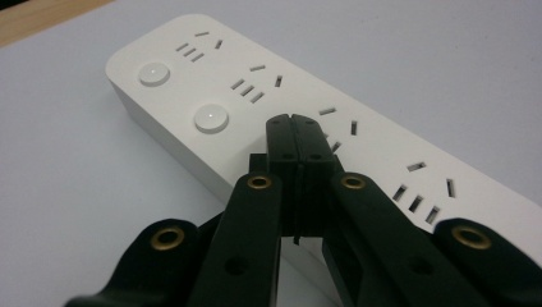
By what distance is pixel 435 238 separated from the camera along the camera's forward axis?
6.2 cm

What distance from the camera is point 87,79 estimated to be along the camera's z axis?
0.18 meters

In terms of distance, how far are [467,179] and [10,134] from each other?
0.766 feet

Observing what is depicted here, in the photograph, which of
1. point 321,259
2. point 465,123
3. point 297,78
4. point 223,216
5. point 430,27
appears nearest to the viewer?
point 223,216

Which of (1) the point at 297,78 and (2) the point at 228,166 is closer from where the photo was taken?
(2) the point at 228,166

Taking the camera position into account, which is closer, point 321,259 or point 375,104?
point 321,259

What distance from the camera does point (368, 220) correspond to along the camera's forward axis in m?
0.06

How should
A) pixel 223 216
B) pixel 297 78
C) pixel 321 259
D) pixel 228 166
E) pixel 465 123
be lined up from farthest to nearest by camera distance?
pixel 465 123 > pixel 297 78 > pixel 228 166 > pixel 321 259 > pixel 223 216

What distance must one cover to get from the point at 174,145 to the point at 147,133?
0.125 ft

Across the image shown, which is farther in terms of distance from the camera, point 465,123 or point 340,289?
point 465,123

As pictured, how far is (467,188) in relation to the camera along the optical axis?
0.10m

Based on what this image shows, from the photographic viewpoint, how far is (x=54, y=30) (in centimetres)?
21.2

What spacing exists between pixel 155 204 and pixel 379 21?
0.668 feet

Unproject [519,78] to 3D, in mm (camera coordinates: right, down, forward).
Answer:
(160, -48, 177)

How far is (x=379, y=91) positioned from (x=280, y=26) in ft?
0.30

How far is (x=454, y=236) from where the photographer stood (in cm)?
6.1

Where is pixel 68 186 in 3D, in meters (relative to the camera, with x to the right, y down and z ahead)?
(-0.104, 0.017, 0.141)

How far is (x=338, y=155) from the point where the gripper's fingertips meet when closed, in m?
0.02

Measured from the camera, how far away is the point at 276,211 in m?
0.07

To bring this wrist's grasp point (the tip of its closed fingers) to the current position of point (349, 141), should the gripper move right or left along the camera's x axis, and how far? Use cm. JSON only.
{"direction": "right", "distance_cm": 2.3}

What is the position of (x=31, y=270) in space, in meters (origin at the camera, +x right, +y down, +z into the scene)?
(-0.105, 0.051, 0.120)

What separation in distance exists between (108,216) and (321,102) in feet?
0.38

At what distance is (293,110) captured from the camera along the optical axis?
0.412ft

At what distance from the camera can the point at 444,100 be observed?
16.9 centimetres

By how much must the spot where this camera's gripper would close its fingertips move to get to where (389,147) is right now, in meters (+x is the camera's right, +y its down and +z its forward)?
(0.039, -0.004, 0.003)

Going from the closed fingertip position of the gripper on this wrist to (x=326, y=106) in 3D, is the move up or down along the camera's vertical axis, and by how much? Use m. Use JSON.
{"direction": "up", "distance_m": 0.023}

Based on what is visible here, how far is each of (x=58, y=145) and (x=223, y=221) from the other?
0.14 m
